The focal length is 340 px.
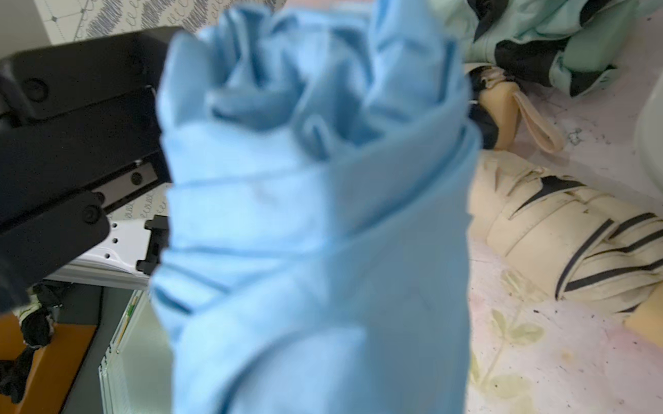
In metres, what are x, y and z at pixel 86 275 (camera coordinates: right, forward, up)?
(-0.487, 0.648, -0.128)

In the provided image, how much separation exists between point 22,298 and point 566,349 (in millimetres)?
301

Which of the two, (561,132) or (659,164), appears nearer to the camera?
(659,164)

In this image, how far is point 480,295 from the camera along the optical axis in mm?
291

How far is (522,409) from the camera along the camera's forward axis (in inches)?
9.84

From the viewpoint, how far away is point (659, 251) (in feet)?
0.68

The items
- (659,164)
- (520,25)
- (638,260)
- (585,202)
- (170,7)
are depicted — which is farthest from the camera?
(170,7)

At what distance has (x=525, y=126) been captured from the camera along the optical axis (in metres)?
0.30

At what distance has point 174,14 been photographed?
1.930ft

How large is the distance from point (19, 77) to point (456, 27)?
301 mm

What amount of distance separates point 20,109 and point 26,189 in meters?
0.03

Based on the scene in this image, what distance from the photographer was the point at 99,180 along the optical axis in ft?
0.48

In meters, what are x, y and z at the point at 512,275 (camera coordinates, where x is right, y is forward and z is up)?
(0.145, 0.279, -0.052)

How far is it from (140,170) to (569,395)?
300 mm

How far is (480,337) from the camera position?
282mm

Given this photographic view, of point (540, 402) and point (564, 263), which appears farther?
point (540, 402)

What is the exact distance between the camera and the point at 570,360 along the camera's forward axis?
9.48 inches

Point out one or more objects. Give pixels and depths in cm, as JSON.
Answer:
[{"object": "mint green umbrella", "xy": [547, 8], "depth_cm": 25.2}, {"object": "cream striped umbrella", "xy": [574, 231], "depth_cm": 22.3}]
